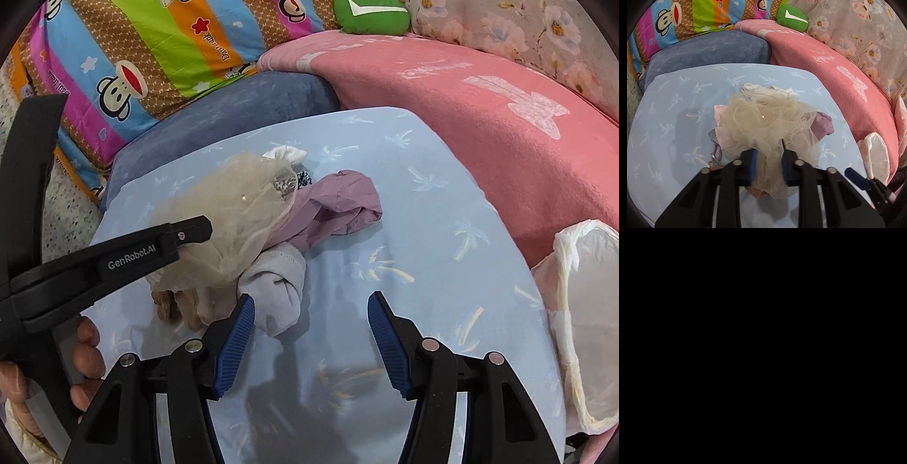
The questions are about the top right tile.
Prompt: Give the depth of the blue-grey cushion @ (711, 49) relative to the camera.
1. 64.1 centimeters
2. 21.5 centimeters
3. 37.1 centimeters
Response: 3. 37.1 centimeters

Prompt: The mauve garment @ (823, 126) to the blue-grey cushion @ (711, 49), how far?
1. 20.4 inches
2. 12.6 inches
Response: 1. 20.4 inches

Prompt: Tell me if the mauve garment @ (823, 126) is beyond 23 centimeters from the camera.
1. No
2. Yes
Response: 1. No

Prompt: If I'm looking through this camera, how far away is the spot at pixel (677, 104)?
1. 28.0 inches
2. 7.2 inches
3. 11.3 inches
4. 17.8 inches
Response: 2. 7.2 inches

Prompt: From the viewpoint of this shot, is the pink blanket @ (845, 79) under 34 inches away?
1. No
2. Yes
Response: 2. Yes

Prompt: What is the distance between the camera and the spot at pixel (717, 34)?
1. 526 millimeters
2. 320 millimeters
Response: 1. 526 millimeters

